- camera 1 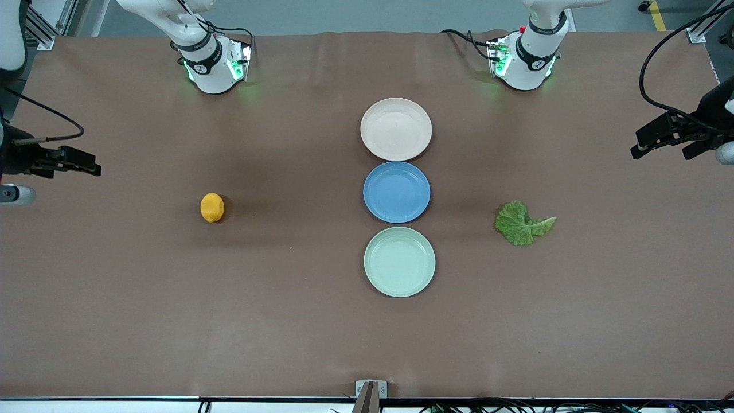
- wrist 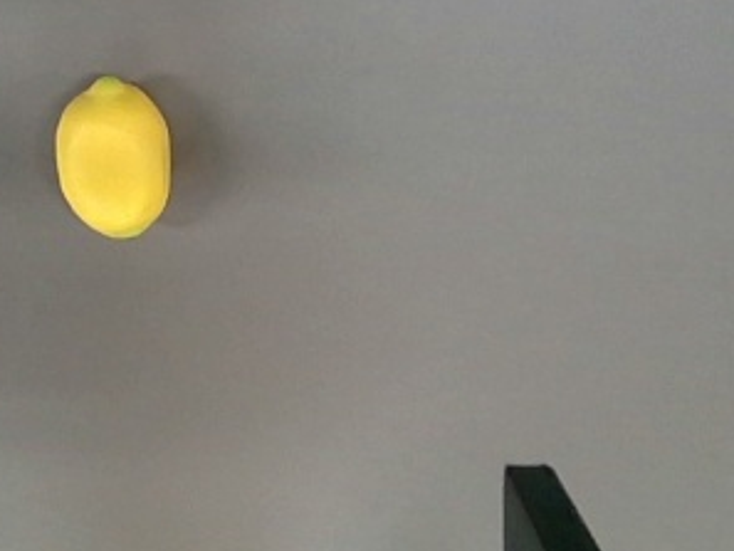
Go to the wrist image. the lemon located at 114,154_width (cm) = 6.4
